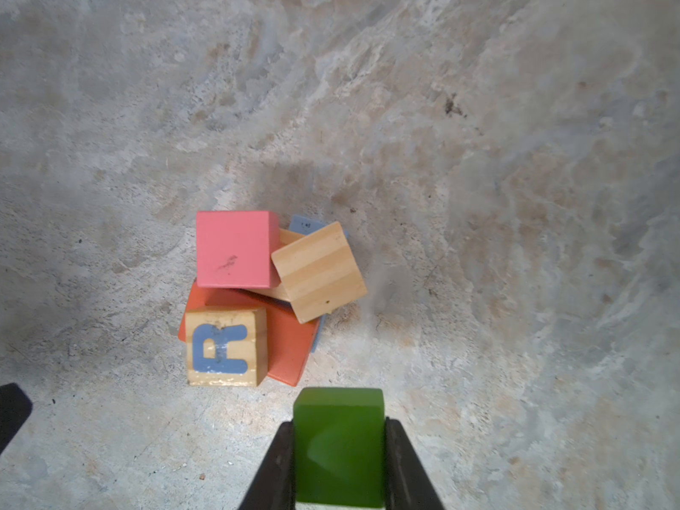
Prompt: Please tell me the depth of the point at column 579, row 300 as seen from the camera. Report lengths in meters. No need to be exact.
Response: Somewhere near 0.15 m.

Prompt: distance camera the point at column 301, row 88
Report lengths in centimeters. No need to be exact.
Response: The depth is 16 cm.

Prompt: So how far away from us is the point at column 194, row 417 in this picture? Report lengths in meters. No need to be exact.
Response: I'd say 0.16 m.

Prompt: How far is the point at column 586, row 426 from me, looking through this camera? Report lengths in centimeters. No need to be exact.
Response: I'd estimate 15 cm.

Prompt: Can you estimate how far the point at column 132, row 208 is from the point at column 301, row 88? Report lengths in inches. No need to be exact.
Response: 4 in

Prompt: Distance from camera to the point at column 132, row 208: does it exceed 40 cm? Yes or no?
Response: no

